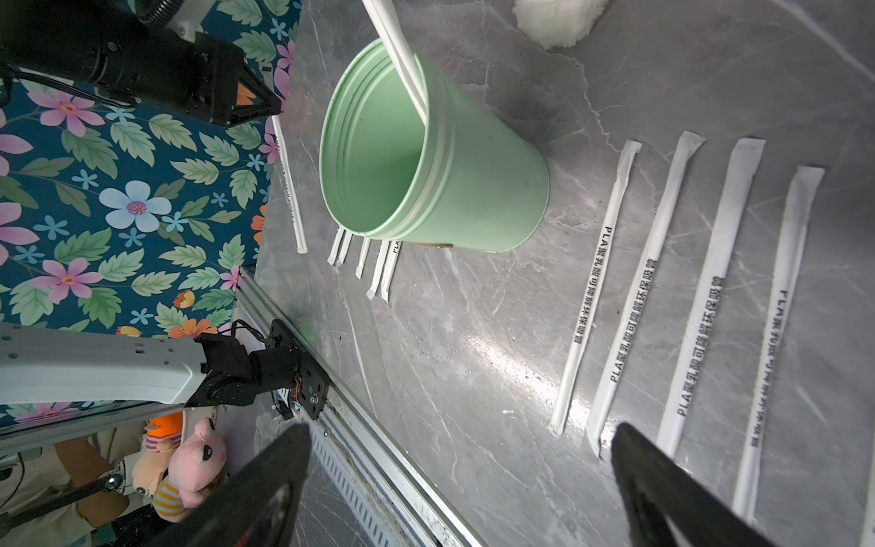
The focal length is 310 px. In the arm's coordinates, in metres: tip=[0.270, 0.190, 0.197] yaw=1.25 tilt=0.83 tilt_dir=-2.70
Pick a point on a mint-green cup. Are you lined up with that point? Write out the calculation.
Mint-green cup: at (448, 183)
Going straight down, the gripper lands at: (597, 355)
Error right in the picture ≈ -0.042 m
Error up in the picture ≈ 0.100 m
Picture right, in the arm's axes = (cos(yaw), sin(yaw)) = (cos(1.25), sin(1.25)) = (0.315, 0.949)
Picture up, in the arm's axes = (-sin(yaw), cos(yaw)) = (-0.949, 0.315)
Move = error right × picture right + error up × picture up = -0.042 × (0.315, 0.949) + 0.100 × (-0.949, 0.315) = (-0.108, -0.008) m
Goal = tip + move = (0.270, 0.190) + (-0.108, -0.008) = (0.162, 0.182) m
Distance to move = √((-0.108)² + (-0.008)²) = 0.108 m
Lined up (within 0.02 m)? 0.108 ≥ 0.02, so no
